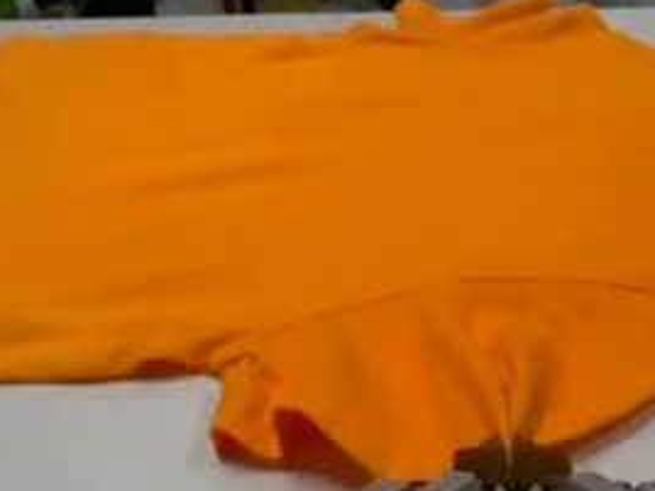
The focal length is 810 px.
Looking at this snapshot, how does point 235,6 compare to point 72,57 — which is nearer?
point 72,57

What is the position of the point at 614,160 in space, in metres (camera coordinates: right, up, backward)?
(0.148, 0.044, -0.402)

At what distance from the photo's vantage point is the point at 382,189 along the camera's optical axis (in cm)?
40.3

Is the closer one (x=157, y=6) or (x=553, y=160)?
(x=553, y=160)

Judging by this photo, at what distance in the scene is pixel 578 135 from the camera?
0.435 m

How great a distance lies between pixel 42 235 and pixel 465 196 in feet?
0.642

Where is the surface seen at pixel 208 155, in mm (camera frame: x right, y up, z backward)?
(-62, 49, -460)

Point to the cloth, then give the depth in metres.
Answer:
(289,206), 0.397 metres

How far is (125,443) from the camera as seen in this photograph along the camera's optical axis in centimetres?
26.7

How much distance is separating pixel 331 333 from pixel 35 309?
124 mm

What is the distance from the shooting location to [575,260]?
0.323m

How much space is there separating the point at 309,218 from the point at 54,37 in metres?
0.401

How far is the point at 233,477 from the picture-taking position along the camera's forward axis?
0.809 feet

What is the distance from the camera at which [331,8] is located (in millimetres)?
1945

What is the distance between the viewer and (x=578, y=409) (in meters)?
0.245

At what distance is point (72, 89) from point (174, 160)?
0.169m

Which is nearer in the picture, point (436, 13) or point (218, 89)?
point (218, 89)

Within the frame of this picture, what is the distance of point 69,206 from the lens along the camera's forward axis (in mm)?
422
